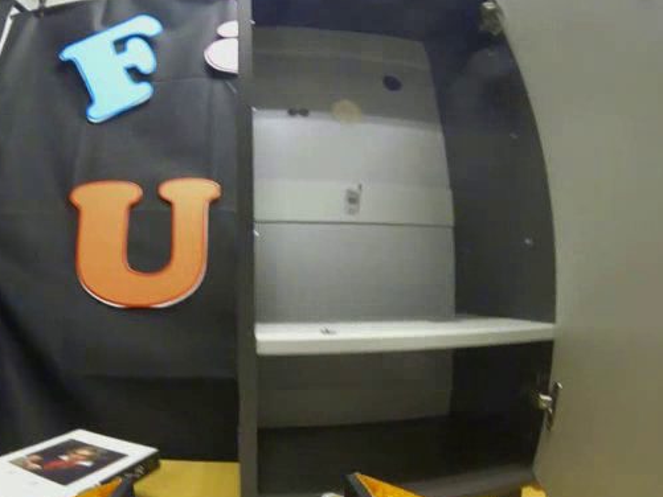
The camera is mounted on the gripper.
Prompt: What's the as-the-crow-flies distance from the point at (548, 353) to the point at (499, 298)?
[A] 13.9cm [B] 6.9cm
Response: [A]

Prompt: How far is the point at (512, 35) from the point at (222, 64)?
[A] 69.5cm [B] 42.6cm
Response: [A]

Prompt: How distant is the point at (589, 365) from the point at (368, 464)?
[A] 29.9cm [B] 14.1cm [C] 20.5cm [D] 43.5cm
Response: [A]

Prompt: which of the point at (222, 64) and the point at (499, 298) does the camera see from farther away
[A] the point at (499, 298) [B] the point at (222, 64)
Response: [B]

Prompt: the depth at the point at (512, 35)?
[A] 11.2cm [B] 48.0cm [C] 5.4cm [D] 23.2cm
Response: [B]

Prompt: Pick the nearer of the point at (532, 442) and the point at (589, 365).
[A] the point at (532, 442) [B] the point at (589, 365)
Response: [B]

